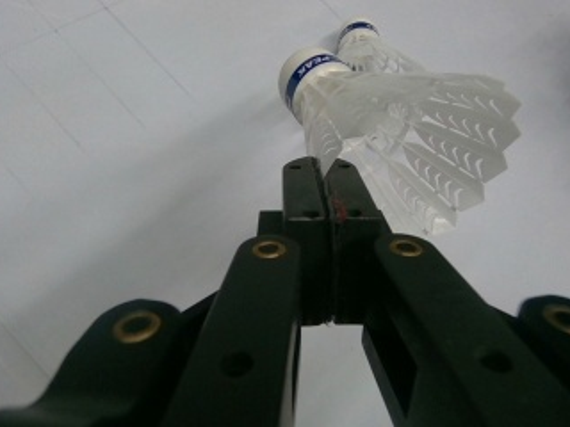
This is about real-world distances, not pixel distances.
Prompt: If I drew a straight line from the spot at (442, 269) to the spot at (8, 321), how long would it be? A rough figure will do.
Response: About 169mm

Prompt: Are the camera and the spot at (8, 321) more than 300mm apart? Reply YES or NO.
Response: NO

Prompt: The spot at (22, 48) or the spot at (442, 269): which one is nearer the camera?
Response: The spot at (442, 269)

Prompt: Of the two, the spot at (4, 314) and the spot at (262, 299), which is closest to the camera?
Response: The spot at (262, 299)

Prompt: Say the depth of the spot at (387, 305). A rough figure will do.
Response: About 73mm

